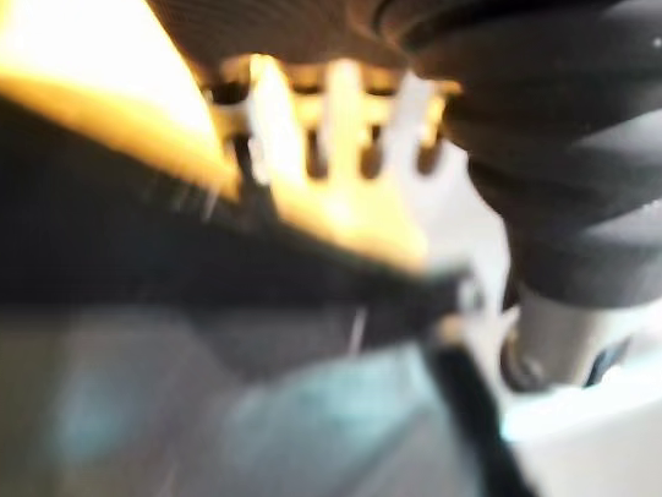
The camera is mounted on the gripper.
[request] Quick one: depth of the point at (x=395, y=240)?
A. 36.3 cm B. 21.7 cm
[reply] B.
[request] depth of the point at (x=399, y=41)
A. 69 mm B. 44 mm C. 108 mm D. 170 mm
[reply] A.
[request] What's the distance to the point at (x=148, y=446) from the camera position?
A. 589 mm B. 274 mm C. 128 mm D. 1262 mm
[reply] C.
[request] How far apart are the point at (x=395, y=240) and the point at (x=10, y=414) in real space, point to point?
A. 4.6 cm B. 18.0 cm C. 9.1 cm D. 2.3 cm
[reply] B.
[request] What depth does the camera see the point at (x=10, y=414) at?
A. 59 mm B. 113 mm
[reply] B.
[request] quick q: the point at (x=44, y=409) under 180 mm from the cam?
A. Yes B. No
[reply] A.
